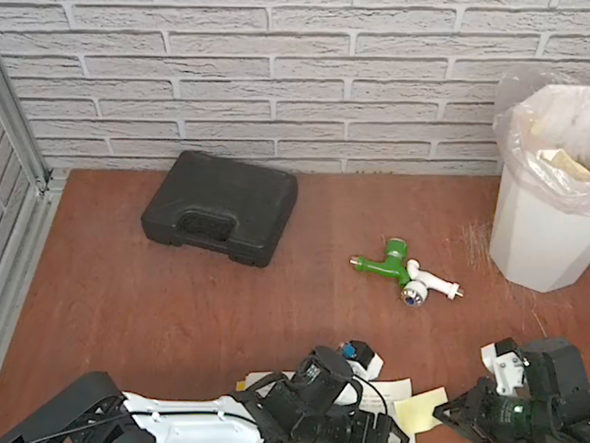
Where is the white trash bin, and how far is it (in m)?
(547, 247), 0.955 m
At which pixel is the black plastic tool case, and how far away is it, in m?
(241, 210), 1.089 m
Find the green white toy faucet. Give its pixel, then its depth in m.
(417, 282), 1.044 m
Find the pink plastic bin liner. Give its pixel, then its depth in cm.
(562, 159), 84.3 cm
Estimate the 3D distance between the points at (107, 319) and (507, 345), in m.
0.625
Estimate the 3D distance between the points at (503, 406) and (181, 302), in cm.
53.8
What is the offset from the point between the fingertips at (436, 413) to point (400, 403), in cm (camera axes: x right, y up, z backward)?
-4.5, 0.7, -2.8
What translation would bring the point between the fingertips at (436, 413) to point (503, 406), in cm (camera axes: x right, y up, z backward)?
6.3, 3.6, 9.5
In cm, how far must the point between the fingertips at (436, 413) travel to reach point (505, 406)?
12.2
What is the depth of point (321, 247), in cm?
112.4
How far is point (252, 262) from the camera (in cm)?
108.0
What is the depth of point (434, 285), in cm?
105.0
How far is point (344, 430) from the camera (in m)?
0.775
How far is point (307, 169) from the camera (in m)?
1.260
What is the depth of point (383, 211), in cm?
118.5
